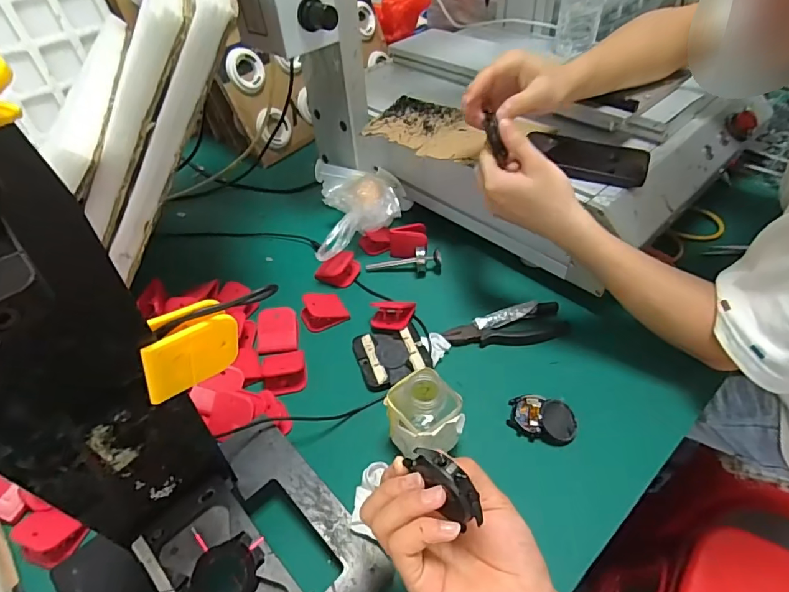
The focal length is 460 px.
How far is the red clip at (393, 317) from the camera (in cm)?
57.4
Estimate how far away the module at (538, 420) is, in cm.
47.5
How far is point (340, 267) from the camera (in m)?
0.62
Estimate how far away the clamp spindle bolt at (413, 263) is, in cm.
64.5
